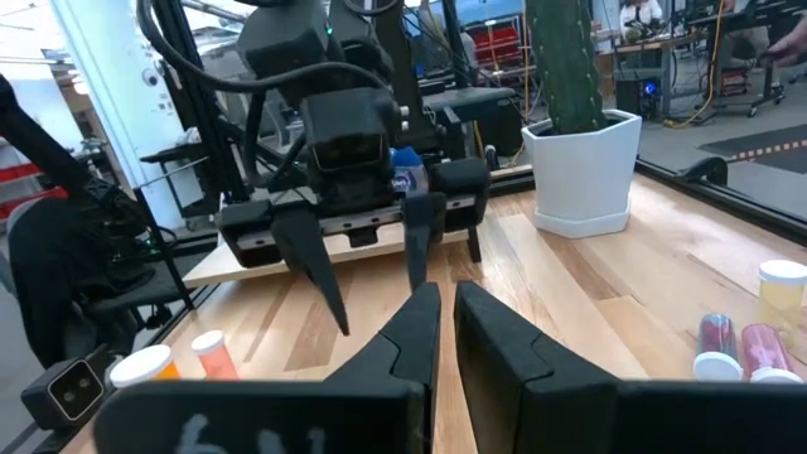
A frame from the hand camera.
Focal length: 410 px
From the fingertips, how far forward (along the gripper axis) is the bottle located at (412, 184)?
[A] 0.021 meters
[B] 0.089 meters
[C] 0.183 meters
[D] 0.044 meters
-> [C]
